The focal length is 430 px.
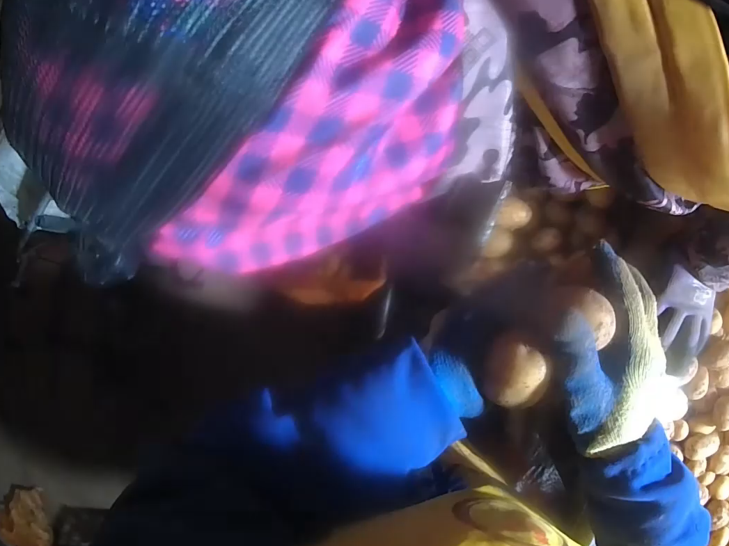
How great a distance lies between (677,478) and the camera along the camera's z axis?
0.233m

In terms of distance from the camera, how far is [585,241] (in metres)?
0.583

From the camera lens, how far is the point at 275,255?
0.211 metres

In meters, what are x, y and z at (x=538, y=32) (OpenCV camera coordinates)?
(0.073, -0.102, 0.151)

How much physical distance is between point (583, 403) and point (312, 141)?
233 mm

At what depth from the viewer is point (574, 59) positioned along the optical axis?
0.151 m

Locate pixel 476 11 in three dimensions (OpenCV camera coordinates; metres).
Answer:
(0.047, -0.114, 0.157)

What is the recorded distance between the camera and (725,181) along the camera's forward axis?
13.6 cm

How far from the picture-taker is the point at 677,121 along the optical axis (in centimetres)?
13.6

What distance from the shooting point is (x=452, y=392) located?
0.975 feet

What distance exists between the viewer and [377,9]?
5.02 inches

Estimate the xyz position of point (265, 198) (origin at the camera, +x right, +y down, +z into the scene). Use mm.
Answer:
(-34, -25, 145)

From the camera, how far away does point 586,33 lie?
141 mm
